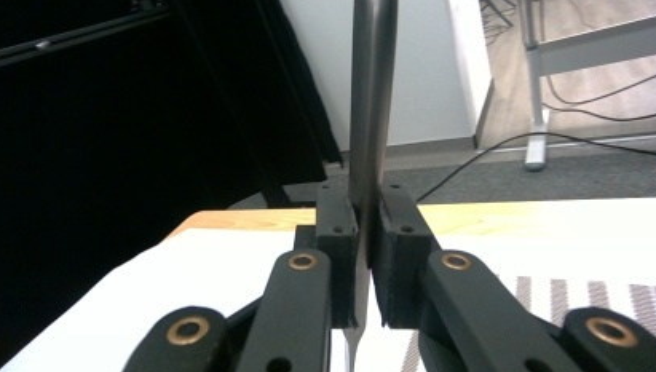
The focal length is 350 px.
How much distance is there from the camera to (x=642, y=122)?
1.42m

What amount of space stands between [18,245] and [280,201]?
38.73 inches

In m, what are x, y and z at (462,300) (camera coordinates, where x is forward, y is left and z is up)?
(0.060, -0.023, -0.020)

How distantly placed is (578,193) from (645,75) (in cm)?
97.0

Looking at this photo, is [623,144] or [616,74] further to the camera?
[616,74]

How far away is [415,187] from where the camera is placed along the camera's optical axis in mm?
1652

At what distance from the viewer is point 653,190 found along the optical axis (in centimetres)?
112.1

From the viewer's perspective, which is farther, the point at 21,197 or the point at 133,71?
the point at 133,71

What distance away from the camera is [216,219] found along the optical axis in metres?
0.62

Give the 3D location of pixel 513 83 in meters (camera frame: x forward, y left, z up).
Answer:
(2.194, -1.178, 0.650)

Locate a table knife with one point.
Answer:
[372,115]

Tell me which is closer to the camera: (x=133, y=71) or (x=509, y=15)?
(x=133, y=71)

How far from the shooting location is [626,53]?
4.418 ft

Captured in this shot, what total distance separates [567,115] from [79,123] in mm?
2038

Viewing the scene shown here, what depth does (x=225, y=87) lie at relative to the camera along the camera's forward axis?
1.45 metres

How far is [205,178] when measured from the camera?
1561 mm

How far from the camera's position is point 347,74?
5.902ft

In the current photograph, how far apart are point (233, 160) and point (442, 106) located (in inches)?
41.19
